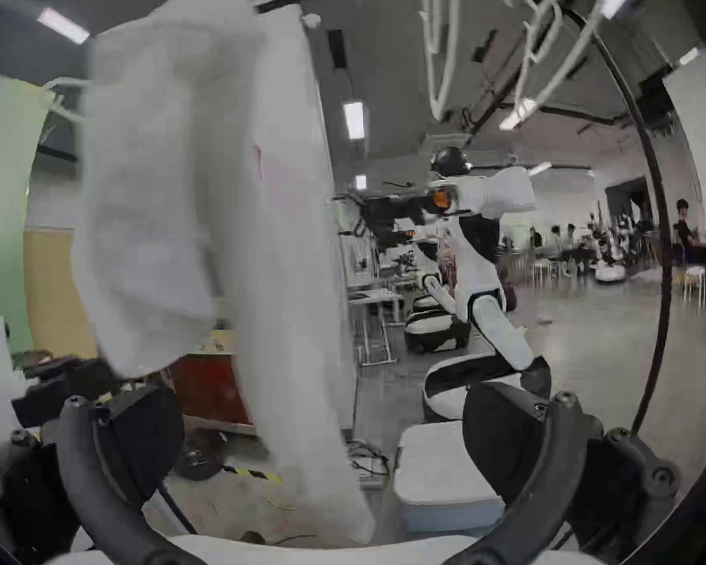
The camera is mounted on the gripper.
1. Camera distance of pixel (426, 377)?
1. 1.44m
2. 3.00m
1
2. camera to pixel (415, 407) distance pls
1. 1.59m
2. 0.87m
1
3. how about pixel (493, 76), is it farther than 8m from the camera
1. No
2. Yes
1
4. Tell me how far into the scene pixel (440, 379) sits, measured from the camera.
1. 0.75m
2. 4.80m
3. 1.40m
4. 2.59m
3
5. What is the Euclidean distance between pixel (415, 407) and pixel (440, 379)?
1. 0.35m
2. 0.18m
3. 0.69m
1
6. Distance of pixel (234, 449) from camera < 0.6m?
1. No
2. Yes
1
7. In three-dimensional space, how far apart are pixel (426, 377) and pixel (493, 76)?
1. 5.46m
2. 8.73m
1
8. What distance is pixel (332, 59) from the camera at?
1. 3.15m
2. 1.66m
3. 11.33m
4. 5.97m
1
